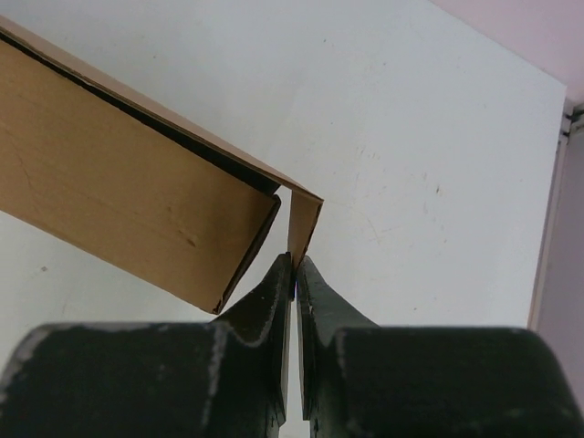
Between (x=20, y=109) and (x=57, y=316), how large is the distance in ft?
0.698

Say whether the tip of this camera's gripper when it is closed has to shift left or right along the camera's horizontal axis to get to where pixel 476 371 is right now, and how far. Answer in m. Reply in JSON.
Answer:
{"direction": "right", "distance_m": 0.017}

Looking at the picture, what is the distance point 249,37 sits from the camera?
37.8 centimetres

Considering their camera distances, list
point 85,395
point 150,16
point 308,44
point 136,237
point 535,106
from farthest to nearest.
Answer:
point 535,106
point 308,44
point 150,16
point 136,237
point 85,395

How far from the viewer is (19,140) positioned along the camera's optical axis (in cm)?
15.5

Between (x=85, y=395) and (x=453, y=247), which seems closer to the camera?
(x=85, y=395)

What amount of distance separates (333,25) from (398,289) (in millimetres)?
311

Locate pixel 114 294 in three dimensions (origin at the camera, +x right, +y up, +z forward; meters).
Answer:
(-0.162, -0.065, 0.315)

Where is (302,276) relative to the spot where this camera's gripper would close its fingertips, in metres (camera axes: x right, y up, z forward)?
(0.003, -0.001, -0.034)

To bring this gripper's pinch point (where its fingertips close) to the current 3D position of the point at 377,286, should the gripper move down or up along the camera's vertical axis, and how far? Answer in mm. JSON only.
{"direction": "down", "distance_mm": 54}

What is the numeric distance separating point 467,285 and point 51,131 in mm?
427

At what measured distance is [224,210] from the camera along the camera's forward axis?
0.567 ft

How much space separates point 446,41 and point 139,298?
47.0 cm

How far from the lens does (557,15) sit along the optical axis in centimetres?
41.9

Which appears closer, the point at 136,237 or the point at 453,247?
the point at 136,237

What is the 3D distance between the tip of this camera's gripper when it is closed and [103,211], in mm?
92

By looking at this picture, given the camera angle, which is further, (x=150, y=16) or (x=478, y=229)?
(x=478, y=229)

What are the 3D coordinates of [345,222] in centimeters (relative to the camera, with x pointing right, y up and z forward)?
(5.3, -0.1, 38.7)

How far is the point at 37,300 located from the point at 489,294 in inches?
18.61

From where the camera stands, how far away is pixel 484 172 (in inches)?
17.68

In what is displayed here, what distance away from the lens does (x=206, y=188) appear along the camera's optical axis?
0.171 m

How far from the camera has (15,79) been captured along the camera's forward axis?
0.153 metres

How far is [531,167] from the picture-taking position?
473 millimetres

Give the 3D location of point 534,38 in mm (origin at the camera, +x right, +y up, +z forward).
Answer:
(308, 236, 456)

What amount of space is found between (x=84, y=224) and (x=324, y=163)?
26.5cm

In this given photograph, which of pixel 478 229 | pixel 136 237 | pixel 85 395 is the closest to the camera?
pixel 85 395

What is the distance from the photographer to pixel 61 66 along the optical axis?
0.503ft
